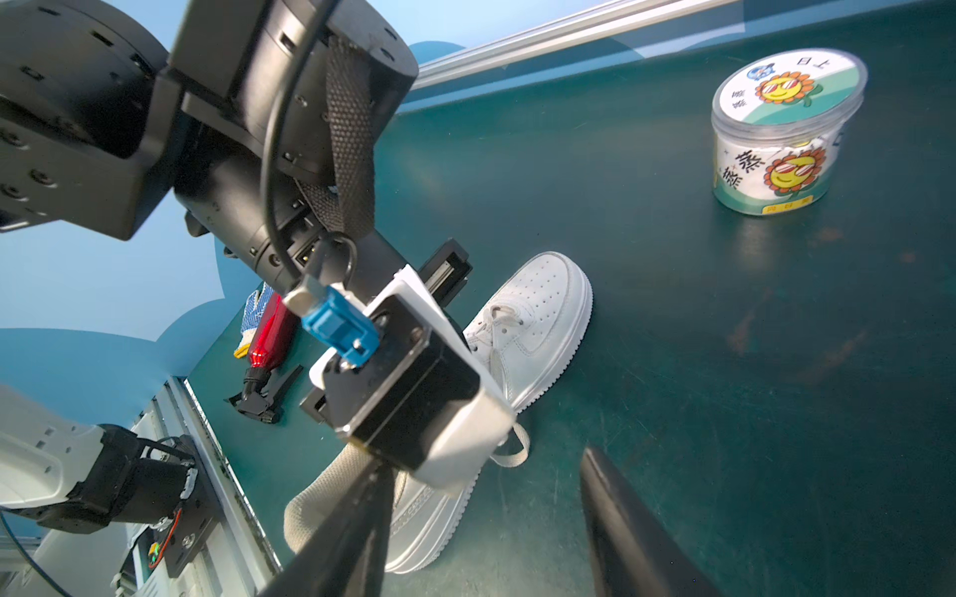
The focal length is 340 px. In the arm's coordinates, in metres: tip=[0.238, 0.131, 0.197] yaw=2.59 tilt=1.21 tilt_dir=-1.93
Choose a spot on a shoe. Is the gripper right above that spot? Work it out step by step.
Shoe: pixel (526, 330)
Going straight down, the gripper lands at: (604, 526)
Gap right in the image ≈ -0.023 m
Gap up in the image ≈ 0.118 m
Image right, in the arm's axes = (cos(yaw), sin(yaw)) = (cos(2.59), sin(2.59)) = (-0.852, 0.524)
Image up, in the arm's axes = (-sin(yaw), cos(yaw)) = (-0.524, -0.852)
Move = gap right × image right + gap up × image up = -0.023 × (-0.852, 0.524) + 0.118 × (-0.524, -0.852) = (-0.042, -0.113) m
Target = tip + move = (0.238, 0.131) + (-0.042, -0.113) = (0.196, 0.018) m
Distance to move = √((-0.042)² + (-0.113)²) = 0.121 m
Lined up (within 0.02 m)? 0.121 ≥ 0.02, so no
